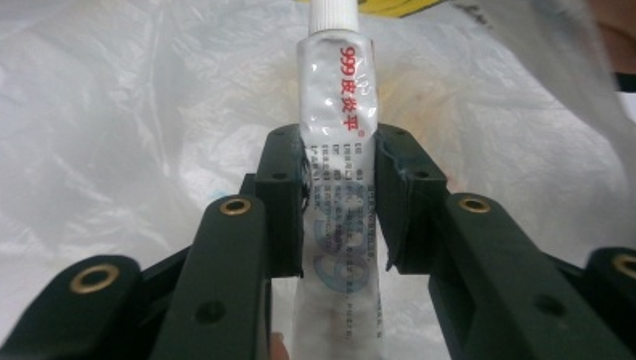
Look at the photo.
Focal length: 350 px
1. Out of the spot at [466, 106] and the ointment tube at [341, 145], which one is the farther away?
the spot at [466, 106]
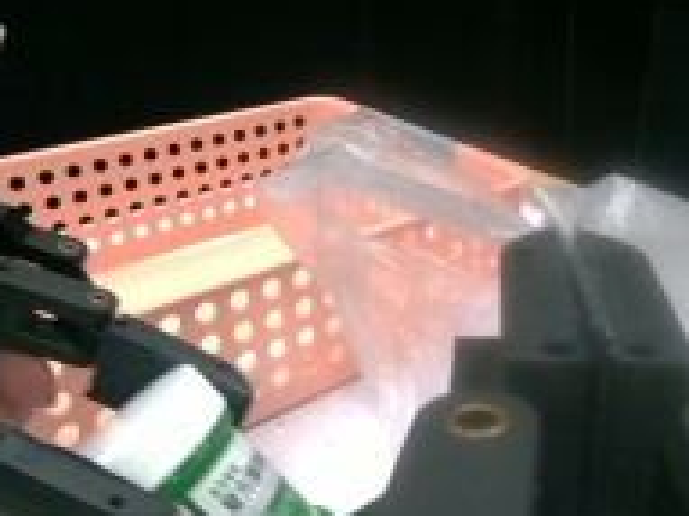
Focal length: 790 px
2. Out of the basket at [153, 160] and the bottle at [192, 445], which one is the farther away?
the basket
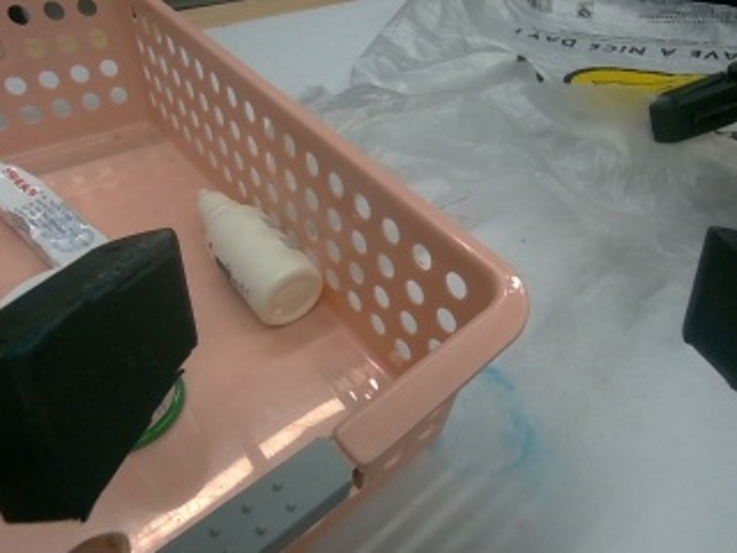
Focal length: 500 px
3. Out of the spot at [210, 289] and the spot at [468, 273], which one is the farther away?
the spot at [210, 289]
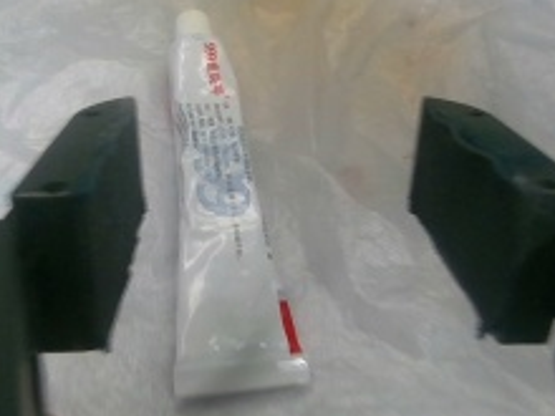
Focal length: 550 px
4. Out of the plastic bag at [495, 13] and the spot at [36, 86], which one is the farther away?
the plastic bag at [495, 13]
